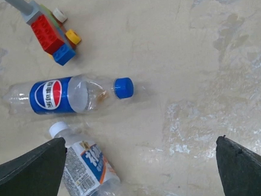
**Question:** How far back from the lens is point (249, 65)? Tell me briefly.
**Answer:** In camera coordinates, point (249, 65) has a depth of 35.1 centimeters.

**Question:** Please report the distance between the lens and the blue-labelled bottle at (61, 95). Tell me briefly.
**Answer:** Looking through the camera, the blue-labelled bottle at (61, 95) is about 40.5 centimeters away.

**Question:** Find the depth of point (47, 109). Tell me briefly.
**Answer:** Seen from the camera, point (47, 109) lies at a depth of 42.3 centimeters.

